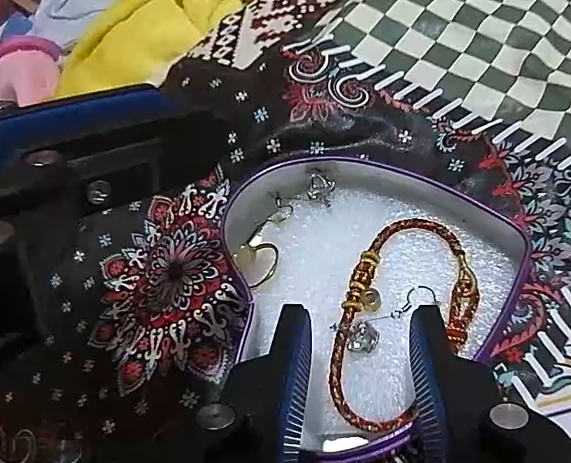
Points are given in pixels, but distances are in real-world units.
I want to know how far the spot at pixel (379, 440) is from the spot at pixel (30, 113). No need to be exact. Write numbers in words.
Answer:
Twelve centimetres
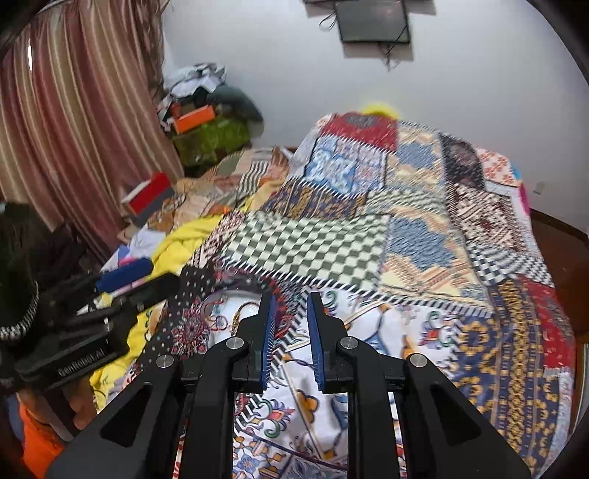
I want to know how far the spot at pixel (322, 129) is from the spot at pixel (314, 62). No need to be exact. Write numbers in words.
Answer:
Eighty-eight centimetres
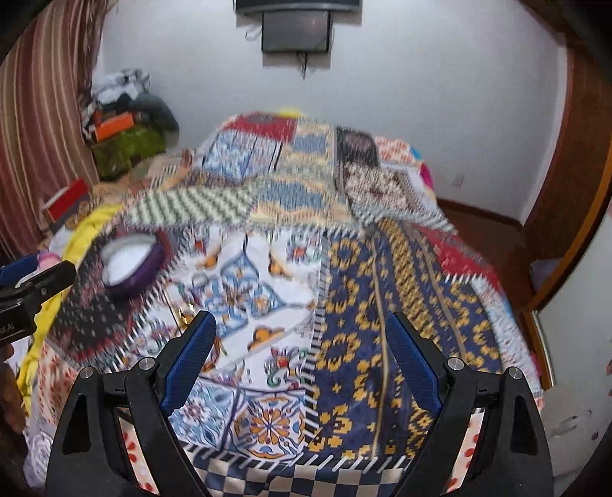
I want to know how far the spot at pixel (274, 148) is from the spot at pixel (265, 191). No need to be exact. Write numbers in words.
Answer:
Thirty-six centimetres
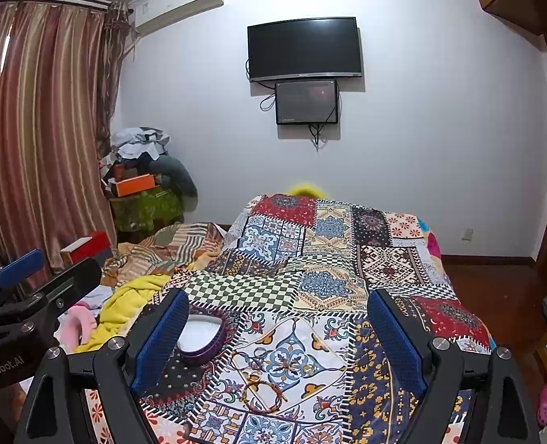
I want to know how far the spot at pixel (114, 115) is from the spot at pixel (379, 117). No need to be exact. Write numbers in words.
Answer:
Two hundred twenty-three centimetres
